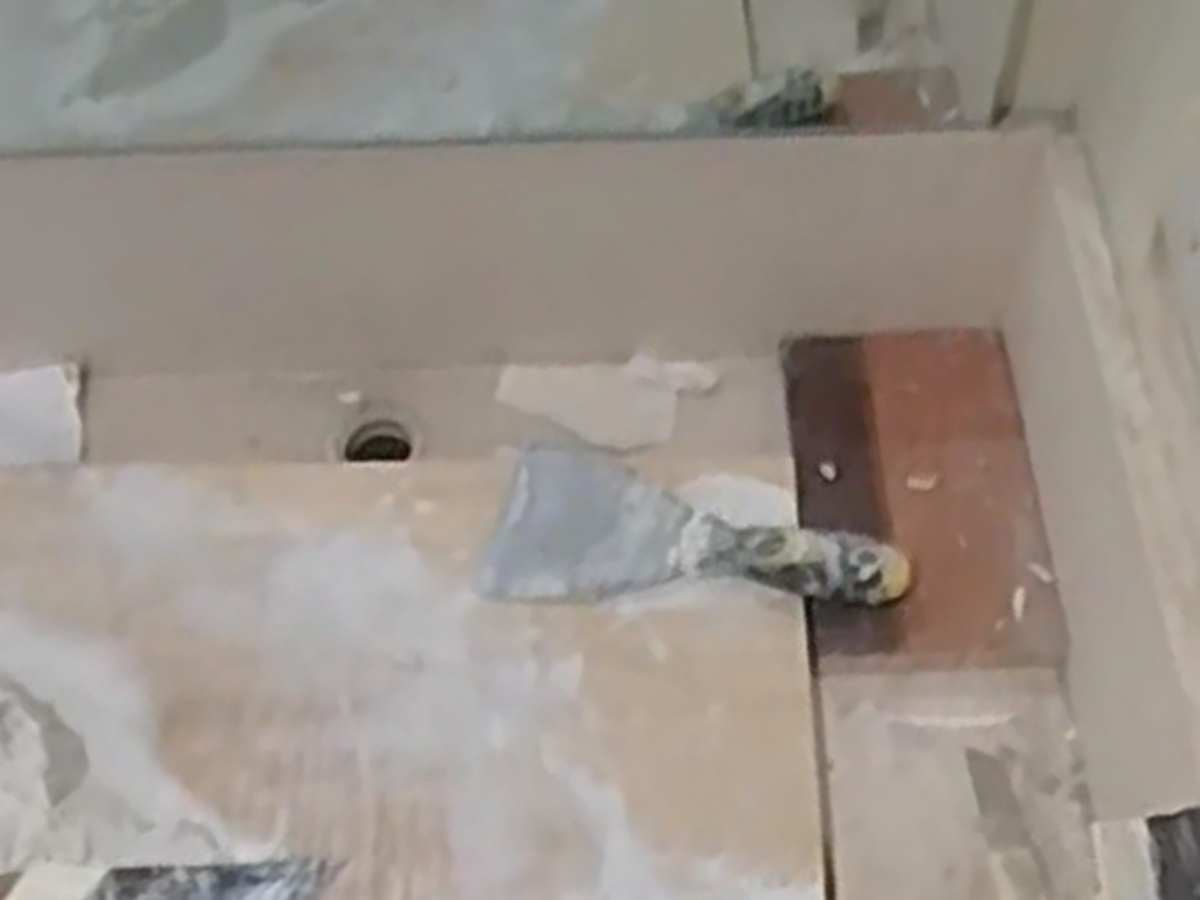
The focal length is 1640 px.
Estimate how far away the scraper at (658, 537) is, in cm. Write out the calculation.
Endpoints: (483, 554), (910, 560)
Actual size ≈ 20.5 cm
Size in the image = √((910 − 483)² + (560 − 554)²) = 427 px
Distance = focal length × actual size / size in the image = 1640 × 20.5 / 427 = 78.7 cm
